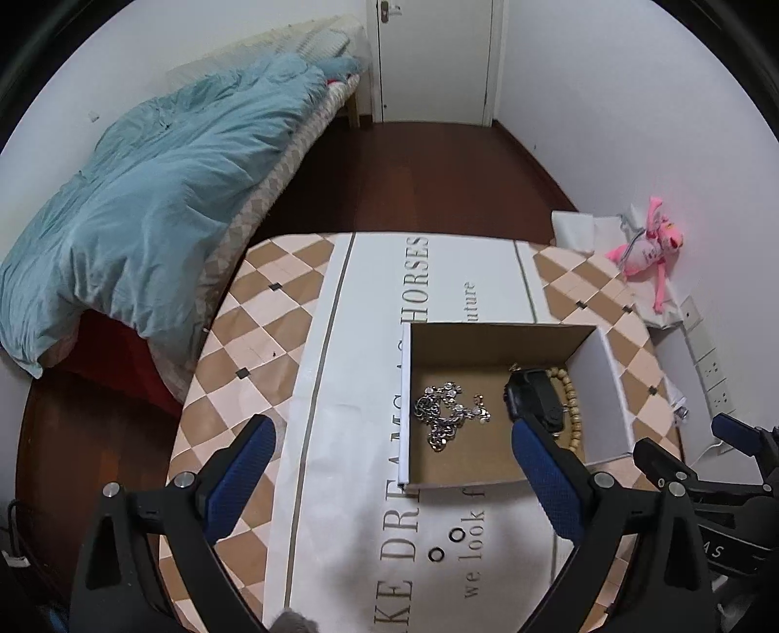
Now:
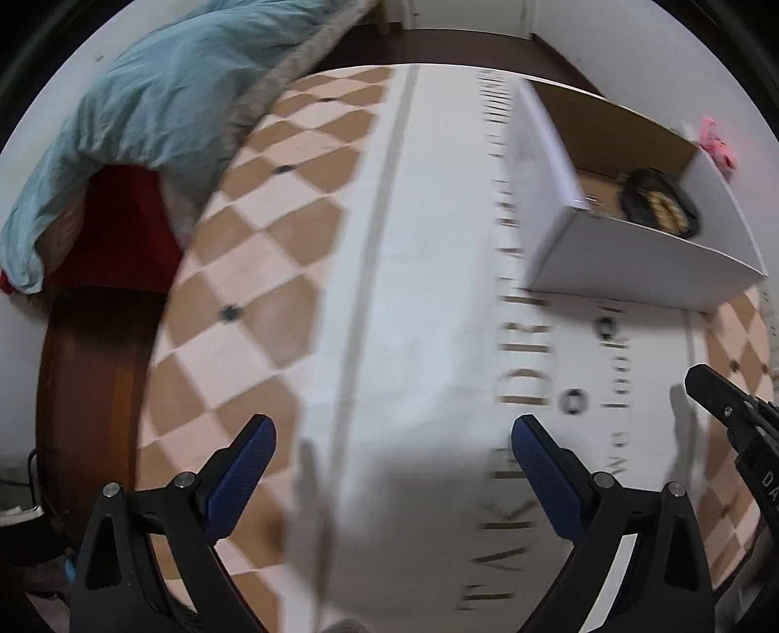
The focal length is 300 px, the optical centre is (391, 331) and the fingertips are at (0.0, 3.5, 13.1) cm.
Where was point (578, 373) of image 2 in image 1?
[441, 538]
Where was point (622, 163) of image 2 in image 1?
[515, 356]
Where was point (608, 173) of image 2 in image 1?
[502, 363]
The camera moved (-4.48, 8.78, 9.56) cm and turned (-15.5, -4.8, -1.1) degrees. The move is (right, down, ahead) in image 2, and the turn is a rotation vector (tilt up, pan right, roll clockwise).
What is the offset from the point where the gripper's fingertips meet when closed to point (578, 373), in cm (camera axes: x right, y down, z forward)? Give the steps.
Same point in image 1: (441, 538)
Lens distortion: too large to triangulate
Depth ≈ 13.4 cm
Right of the camera ≈ 9.8 cm
Down from the camera ≈ 2.2 cm
From the fingertips = (right, down, depth) − fingertips = (9.8, 2.2, 13.4) − (0.0, 3.5, 13.1) = (9.8, -1.3, 0.3) cm
Between the fingers? no
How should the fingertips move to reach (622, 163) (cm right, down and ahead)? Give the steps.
Same point in image 1: (515, 356)
Lens distortion: too large to triangulate
Depth ≈ 15.3 cm
Right of the camera ≈ 18.2 cm
Down from the camera ≈ -13.2 cm
From the fingertips = (right, down, depth) − fingertips = (18.2, -13.2, 15.3) − (0.0, 3.5, 13.1) = (18.2, -16.7, 2.2) cm
Between the fingers? no
